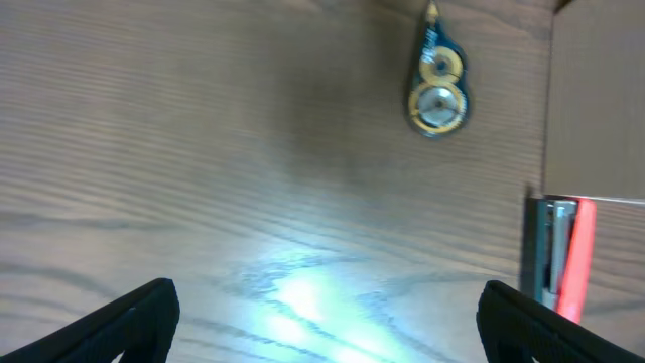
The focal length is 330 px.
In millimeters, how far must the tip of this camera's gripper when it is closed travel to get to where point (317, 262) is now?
153

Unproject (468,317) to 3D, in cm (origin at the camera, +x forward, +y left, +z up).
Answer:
(24.3, -10.6, -10.1)

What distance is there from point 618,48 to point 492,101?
0.073 m

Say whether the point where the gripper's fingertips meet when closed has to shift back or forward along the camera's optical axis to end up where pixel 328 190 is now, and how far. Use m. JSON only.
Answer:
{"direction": "forward", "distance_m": 0.150}

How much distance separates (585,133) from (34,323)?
0.416m

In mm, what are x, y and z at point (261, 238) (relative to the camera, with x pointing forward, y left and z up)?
(247, 48, -42)

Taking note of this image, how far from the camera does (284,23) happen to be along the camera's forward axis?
24.5cm

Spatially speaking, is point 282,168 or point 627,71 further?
point 282,168

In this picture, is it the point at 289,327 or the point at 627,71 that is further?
the point at 289,327

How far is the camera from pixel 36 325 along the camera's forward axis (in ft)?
0.833

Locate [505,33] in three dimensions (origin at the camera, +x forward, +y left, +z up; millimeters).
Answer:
(241, -133, 110)

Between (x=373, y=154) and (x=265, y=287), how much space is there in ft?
0.423

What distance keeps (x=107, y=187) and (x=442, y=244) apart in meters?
0.260

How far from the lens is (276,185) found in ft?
0.809

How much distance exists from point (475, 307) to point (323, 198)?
140 millimetres

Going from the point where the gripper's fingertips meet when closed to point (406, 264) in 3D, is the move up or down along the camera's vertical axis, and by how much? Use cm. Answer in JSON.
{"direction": "down", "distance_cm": 2.8}

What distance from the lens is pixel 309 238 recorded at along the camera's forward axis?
0.807 ft

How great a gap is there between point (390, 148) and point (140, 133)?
191 mm

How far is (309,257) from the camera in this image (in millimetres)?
246

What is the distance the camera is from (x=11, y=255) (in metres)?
0.254

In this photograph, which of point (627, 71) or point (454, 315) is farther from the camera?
point (454, 315)

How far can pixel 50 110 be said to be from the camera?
0.825 feet

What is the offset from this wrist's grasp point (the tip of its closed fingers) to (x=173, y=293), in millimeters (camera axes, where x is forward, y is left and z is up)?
(1, 44, 1)

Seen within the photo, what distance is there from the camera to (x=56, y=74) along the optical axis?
25.1 cm

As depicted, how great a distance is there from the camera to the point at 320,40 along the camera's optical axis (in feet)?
0.803
